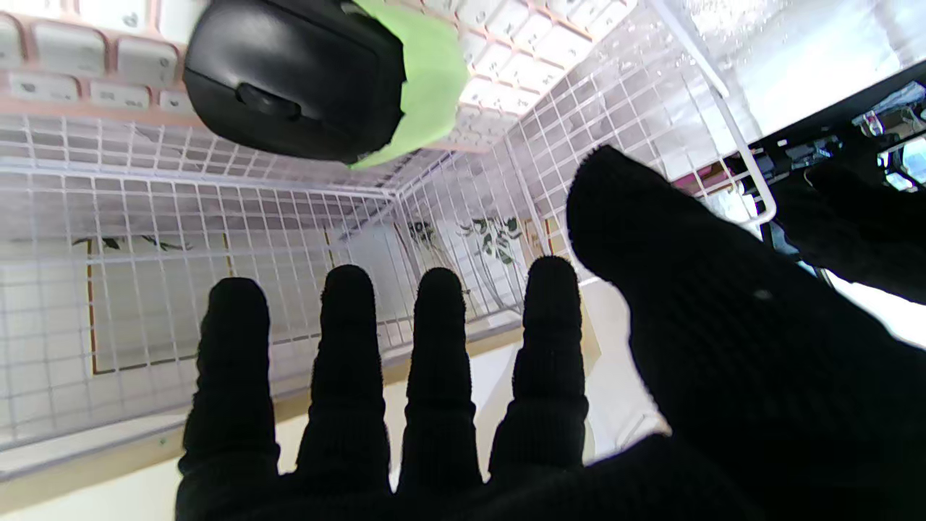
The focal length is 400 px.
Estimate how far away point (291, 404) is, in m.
0.382
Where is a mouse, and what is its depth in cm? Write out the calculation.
Location: (296, 77)
Edges: (183, 72), (402, 85)
Size in pixels = sqrt((402 - 183)^2 + (85 - 72)^2) = 219 px
Actual size: about 6.6 cm
Distance from the camera = focal length * actual size / size in pixels = 400 * 6.6 / 219 = 12.1 cm
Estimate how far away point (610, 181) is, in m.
0.072
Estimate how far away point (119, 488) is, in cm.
30.0
